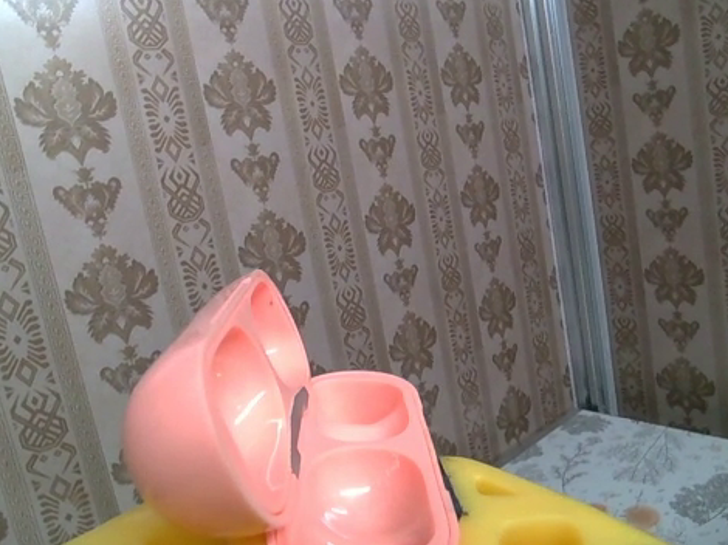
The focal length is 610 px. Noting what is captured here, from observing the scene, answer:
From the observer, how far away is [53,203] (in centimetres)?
41.8

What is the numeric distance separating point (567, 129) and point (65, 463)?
0.651 metres

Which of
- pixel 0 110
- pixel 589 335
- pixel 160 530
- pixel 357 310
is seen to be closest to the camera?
pixel 160 530

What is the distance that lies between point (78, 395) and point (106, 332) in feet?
0.161

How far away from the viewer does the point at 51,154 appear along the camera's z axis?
417 mm

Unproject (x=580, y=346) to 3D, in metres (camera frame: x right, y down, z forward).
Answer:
(0.286, 0.097, 0.805)

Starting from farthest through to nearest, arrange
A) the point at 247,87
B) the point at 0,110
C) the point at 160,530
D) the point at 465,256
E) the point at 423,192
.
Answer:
the point at 465,256, the point at 423,192, the point at 247,87, the point at 0,110, the point at 160,530

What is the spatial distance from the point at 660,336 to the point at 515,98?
34.2cm

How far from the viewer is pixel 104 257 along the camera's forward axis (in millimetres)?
441

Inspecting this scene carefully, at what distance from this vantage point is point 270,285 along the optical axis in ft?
0.346

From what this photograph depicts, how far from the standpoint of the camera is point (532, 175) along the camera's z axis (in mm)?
761

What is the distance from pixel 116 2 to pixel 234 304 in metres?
0.444

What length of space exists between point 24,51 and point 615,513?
0.612 m

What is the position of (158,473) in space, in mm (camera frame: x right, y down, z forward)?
(-20, 20, 59)

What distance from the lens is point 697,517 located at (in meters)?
0.527

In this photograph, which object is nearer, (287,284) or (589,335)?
(287,284)

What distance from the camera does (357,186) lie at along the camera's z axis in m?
0.587

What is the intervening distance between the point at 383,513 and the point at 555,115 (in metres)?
0.754

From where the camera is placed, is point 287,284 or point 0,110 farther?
point 287,284

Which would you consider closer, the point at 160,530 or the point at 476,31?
the point at 160,530

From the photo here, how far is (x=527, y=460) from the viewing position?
674 millimetres

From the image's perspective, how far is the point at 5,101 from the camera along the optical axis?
1.303 ft

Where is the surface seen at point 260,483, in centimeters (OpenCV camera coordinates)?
(-1.1, 2.3, 6.6)
